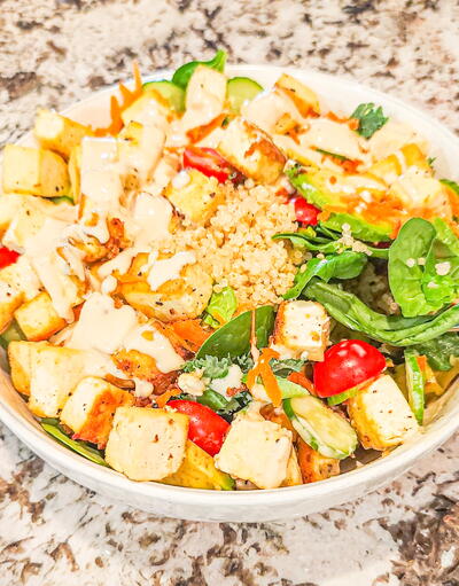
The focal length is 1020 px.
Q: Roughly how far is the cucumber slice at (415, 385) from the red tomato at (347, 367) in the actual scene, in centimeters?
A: It's about 2.3 centimeters.
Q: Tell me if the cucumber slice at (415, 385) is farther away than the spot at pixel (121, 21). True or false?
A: false
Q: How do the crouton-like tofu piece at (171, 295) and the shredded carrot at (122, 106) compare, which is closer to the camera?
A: Going with the crouton-like tofu piece.
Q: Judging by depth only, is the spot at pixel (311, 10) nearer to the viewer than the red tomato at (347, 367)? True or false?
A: false
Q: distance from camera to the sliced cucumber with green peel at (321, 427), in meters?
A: Its depth is about 0.310 meters.
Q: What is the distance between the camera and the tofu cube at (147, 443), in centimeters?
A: About 29.3 centimeters.
